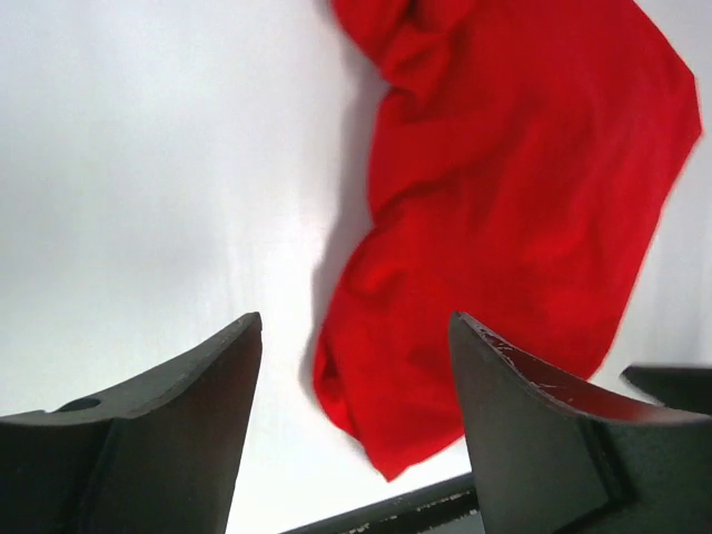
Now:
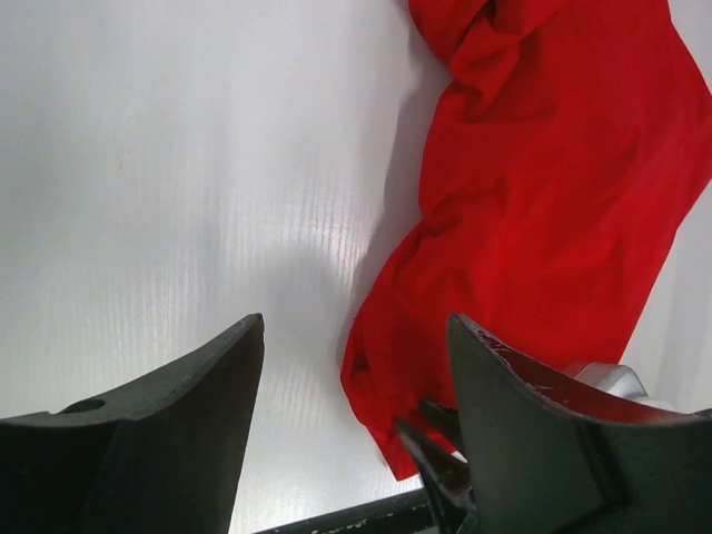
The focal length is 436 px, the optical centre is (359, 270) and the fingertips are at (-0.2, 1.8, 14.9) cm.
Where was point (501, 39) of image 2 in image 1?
[425, 38]
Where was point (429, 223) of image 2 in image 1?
[382, 224]
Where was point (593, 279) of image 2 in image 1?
[571, 262]
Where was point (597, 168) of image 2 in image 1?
[554, 151]
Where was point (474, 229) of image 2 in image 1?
[427, 227]
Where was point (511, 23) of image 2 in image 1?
[432, 22]
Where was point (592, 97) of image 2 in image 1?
[535, 80]
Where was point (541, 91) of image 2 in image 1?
[477, 83]
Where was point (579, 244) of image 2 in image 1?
[549, 228]
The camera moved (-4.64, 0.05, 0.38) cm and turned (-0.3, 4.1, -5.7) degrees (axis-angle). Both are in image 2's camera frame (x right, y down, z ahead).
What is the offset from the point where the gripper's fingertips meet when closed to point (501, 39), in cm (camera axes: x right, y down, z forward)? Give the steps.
Match in image 1: (425, 38)
Lens distortion: small
Corrected for the turn = (425, 38) rotated by (0.3, -4.1, 5.7) degrees = (416, 44)
Disparity in x = 416 - 501 = -85 px
Pixels from centre = 416 - 359 = 57 px
Depth = (focal length · move right - pixels from centre · move ahead) / disparity = (436 · (-4.64) - 57 · 0.38) / (-85) = (-2023.04 - 21.66) / (-85) = -2044.7 / (-85) = 24.1 cm
Right of the camera ≈ 7.9 cm
Down from the camera ≈ -13.0 cm
Offset = (right, down, depth) - fingertips = (7.9, -13.0, 24.1) - (-0.2, 1.8, 14.9) = (8.1, -14.8, 9.2) cm
Between the fingers? no
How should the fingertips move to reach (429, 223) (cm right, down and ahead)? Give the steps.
Match in image 1: (382, 224)
Lens distortion: small
Corrected for the turn = (382, 224) rotated by (0.3, -4.1, 5.7) degrees = (355, 223)
Disparity in x = 355 - 429 = -74 px
Pixels from centre = 355 - 359 = -4 px
Depth = (focal length · move right - pixels from centre · move ahead) / disparity = (436 · (-4.64) - (-4) · 0.38) / (-74) = (-2023.04 - (-1.52)) / (-74) = -2021.52 / (-74) = 27.3 cm
Right of the camera = (x - centre x) · depth / focal length = (429 - 359) · 27.3 / 436 = 4.4 cm
Down from the camera = (y - centre y) · depth / focal length = (223 - 270) · 27.3 / 436 = -2.9 cm
Offset = (right, down, depth) - fingertips = (4.4, -2.9, 27.3) - (-0.2, 1.8, 14.9) = (4.6, -4.7, 12.4) cm
Between the fingers? no
